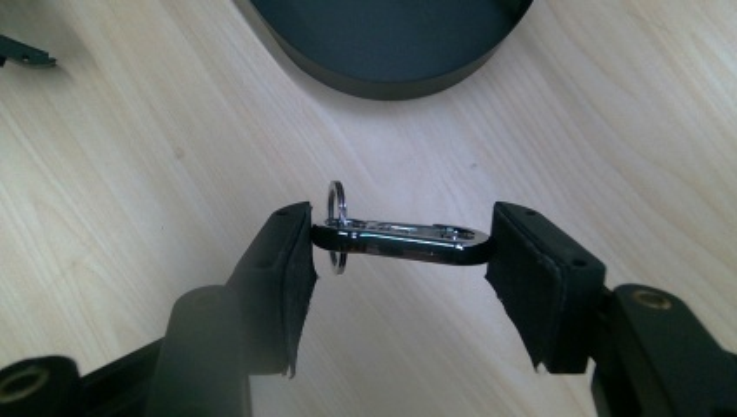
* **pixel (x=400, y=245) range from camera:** 4 in
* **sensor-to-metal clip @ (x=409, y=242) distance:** 4 in
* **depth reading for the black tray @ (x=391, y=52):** 8 in
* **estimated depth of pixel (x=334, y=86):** 8 in
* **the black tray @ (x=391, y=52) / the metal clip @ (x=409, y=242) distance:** 6 in
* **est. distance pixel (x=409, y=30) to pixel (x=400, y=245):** 6 in
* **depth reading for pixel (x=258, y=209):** 8 in
